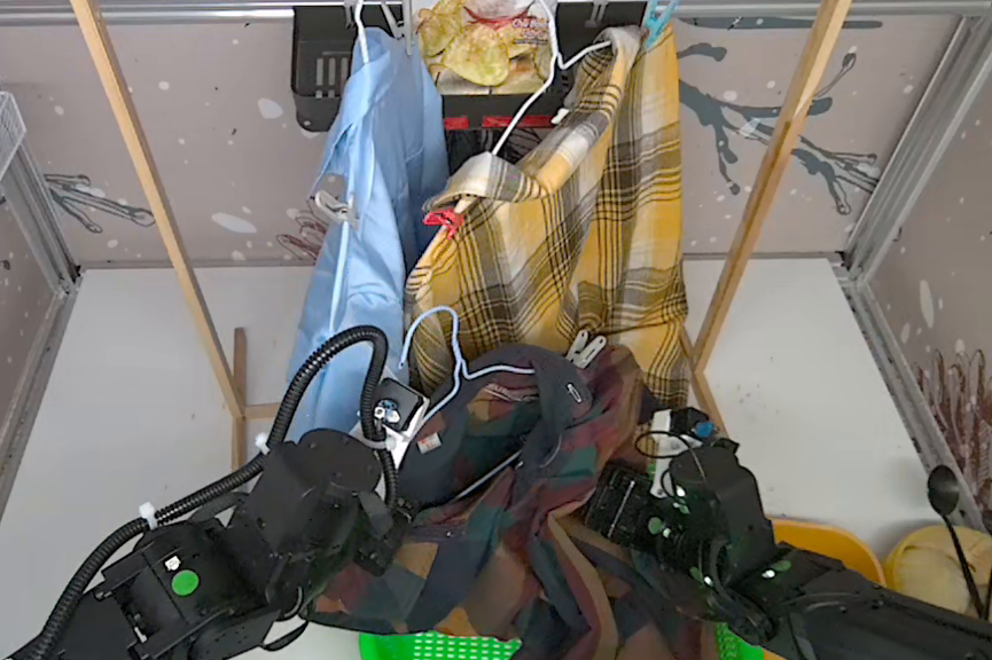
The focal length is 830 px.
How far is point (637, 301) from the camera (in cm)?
105.6
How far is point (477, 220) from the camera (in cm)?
74.0
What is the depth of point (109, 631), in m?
0.466
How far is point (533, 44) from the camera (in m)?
0.877
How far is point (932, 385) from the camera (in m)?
1.122
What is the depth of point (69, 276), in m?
1.261
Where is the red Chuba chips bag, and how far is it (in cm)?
(479, 31), 87.6 cm
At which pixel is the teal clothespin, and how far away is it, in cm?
(657, 21), 79.0 cm
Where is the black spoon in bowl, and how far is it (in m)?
(944, 482), 0.903 m
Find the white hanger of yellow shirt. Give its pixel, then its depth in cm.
(595, 48), 73.1 cm
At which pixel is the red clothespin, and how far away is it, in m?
(452, 220), 0.695 m
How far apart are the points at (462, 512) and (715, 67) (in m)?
0.689
